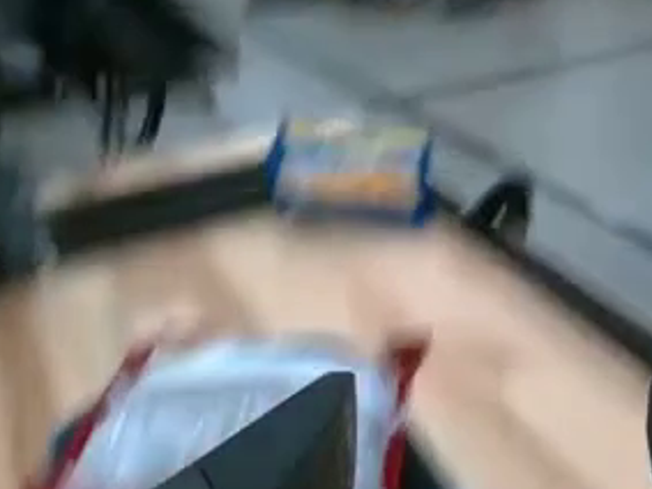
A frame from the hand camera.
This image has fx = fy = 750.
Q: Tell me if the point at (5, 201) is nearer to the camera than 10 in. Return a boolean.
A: false
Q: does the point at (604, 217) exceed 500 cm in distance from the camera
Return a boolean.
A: false
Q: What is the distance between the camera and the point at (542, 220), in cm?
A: Around 257.0 cm.
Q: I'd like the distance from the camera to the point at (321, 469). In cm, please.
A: Roughly 8.5 cm from the viewpoint.
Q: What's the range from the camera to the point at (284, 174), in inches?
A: Estimated at 26.5 in.
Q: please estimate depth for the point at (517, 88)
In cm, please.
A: Roughly 377.5 cm.
